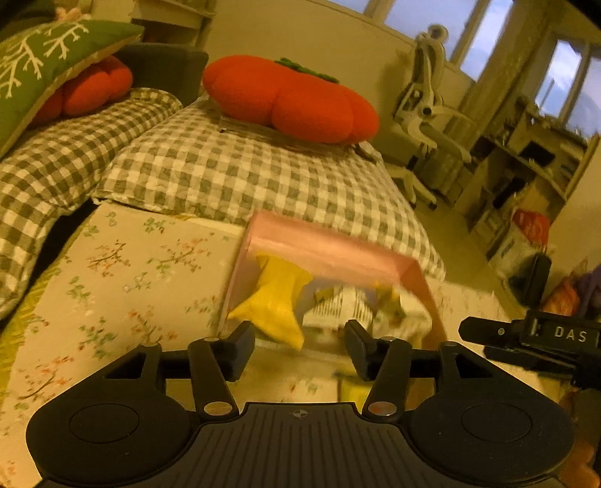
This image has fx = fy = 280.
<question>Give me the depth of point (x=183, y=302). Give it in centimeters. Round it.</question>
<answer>26</answer>
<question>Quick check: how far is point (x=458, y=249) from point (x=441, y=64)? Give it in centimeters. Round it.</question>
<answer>109</answer>
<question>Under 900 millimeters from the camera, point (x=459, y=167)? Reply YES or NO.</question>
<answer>NO.</answer>
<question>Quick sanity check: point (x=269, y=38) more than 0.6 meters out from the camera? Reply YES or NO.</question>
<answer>YES.</answer>
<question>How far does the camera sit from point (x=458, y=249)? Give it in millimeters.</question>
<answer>1526</answer>
